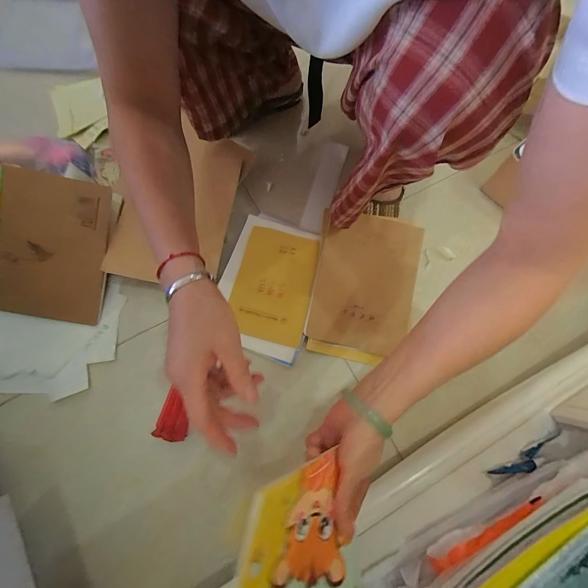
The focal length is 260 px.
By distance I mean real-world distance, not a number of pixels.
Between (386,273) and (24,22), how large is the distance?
42.73 inches

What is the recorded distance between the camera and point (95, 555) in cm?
41.7

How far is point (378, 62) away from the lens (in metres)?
0.199

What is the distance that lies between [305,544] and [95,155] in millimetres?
727

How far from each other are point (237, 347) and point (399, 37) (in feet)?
0.833

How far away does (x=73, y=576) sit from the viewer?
400mm

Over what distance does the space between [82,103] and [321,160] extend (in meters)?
0.652

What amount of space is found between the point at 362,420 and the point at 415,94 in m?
0.286

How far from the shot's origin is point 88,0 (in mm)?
220

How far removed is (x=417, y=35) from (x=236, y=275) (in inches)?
15.96

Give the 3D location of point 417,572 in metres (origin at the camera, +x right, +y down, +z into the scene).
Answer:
(0.132, 0.298, 0.283)

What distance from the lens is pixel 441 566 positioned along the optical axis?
260 millimetres

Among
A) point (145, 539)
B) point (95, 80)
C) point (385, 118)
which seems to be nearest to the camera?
point (385, 118)

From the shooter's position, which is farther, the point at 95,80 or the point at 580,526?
the point at 95,80

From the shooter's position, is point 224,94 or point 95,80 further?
point 95,80

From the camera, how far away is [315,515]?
256 mm

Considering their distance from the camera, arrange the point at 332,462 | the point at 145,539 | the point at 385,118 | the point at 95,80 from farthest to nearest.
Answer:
the point at 95,80 → the point at 145,539 → the point at 332,462 → the point at 385,118

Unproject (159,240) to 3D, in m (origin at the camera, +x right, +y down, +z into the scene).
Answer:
(-0.125, -0.050, 0.246)

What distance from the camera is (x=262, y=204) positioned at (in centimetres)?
57.2

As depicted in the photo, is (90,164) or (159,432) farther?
(90,164)

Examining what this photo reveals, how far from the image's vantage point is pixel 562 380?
387mm

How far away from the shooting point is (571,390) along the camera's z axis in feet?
1.204

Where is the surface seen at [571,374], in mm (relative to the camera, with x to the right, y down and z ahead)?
(411, 119, 392)
